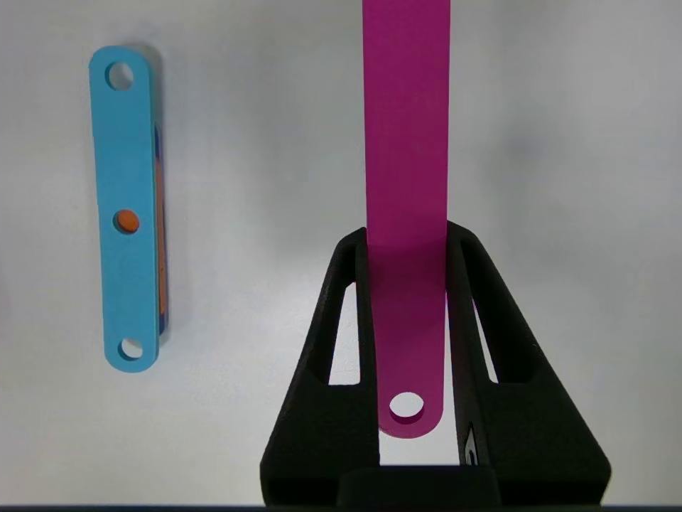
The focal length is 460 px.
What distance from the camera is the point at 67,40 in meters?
0.17

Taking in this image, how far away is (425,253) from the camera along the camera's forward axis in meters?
0.12

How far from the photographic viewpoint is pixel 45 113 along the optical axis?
0.583 feet

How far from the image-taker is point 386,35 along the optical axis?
105 mm

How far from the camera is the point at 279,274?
0.625 feet

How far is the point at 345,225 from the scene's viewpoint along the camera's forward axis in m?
0.19

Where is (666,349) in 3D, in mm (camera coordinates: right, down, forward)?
(146, 42, 197)

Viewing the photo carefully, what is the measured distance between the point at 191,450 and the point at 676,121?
0.810 feet

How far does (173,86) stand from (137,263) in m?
0.07

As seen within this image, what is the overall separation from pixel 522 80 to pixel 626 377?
0.455 ft

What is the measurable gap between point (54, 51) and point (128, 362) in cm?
11.7

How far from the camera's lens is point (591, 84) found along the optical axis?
0.570ft

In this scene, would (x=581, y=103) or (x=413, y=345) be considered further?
(x=581, y=103)

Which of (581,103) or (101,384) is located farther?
(101,384)

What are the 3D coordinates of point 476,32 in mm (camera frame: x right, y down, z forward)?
(51, -83, 170)

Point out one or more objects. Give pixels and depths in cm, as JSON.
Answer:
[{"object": "pink strip", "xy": [406, 107], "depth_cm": 11.0}]

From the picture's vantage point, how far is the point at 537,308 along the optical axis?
19.2 centimetres
